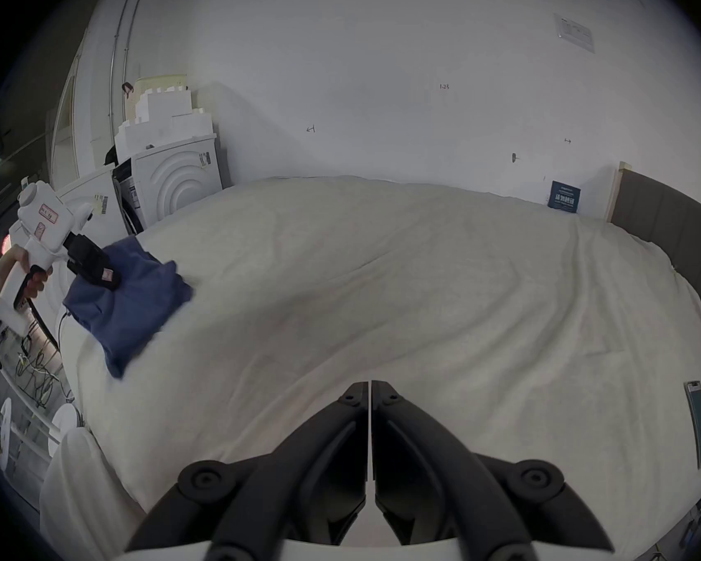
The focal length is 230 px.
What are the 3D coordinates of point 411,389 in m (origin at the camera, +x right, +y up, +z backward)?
(0.052, -0.095, -0.185)

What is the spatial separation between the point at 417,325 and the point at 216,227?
57.3cm

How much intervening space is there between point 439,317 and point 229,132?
1.576 metres

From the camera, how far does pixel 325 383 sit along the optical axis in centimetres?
19.4

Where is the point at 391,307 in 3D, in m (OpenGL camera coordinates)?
(0.048, -0.032, -0.273)

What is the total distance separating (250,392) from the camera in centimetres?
18.9

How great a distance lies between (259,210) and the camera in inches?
25.22

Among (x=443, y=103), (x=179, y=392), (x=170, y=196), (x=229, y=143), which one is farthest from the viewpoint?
(x=229, y=143)

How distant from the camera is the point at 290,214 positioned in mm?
576

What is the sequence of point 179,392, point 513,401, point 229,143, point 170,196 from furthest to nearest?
1. point 229,143
2. point 170,196
3. point 179,392
4. point 513,401

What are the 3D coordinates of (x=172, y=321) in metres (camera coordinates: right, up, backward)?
(-0.254, -0.055, -0.271)

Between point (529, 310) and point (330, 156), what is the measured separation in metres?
1.118

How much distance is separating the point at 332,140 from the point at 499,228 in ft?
3.005

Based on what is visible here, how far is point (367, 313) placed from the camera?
268 millimetres

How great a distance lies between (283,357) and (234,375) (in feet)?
0.177

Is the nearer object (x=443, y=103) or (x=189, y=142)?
(x=443, y=103)

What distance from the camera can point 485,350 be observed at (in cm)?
20.8

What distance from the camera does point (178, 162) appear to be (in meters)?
0.899

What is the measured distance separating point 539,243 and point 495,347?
0.358 metres

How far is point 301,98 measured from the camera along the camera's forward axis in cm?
94.9

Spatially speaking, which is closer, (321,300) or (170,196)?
(321,300)

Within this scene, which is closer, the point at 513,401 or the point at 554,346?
the point at 513,401

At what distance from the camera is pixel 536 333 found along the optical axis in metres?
0.212
